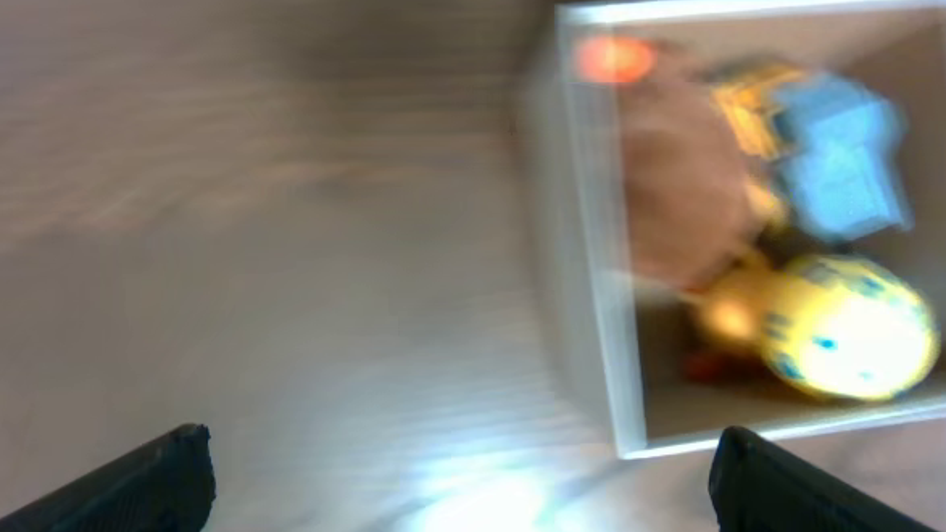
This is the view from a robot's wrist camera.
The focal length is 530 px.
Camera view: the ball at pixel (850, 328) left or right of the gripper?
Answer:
right
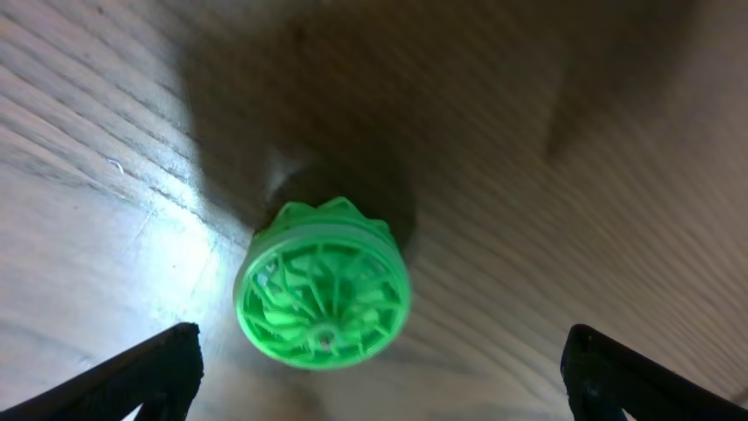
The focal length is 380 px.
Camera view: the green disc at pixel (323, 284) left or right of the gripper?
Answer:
left
